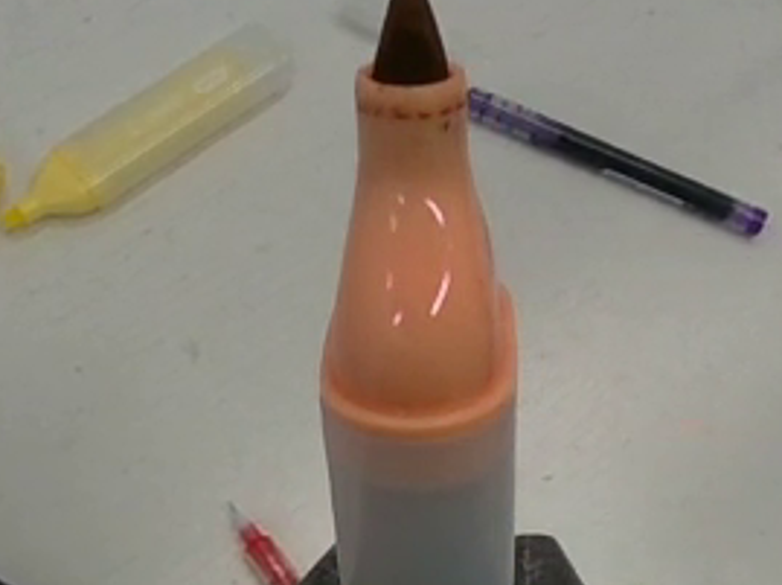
estimated width of the yellow highlighter @ (231, 82):
2.3 centimetres
object length the yellow highlighter @ (231, 82):
10.5 centimetres
distance camera to the yellow highlighter @ (231, 82):
36.5 centimetres
